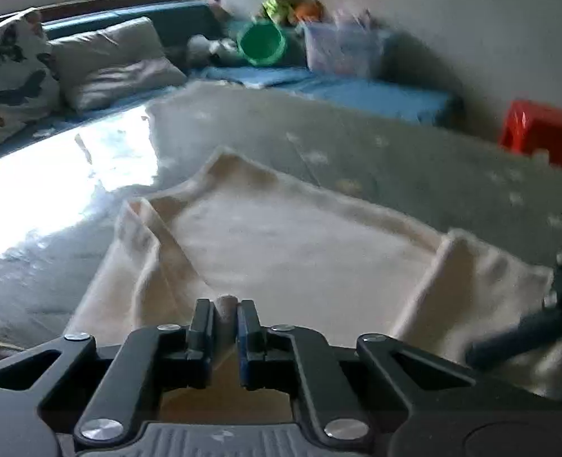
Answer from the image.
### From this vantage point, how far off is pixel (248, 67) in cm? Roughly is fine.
204 cm from the camera.

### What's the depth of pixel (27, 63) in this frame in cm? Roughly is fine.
That's 138 cm.

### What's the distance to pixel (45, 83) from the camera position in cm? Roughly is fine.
I'd say 147 cm.

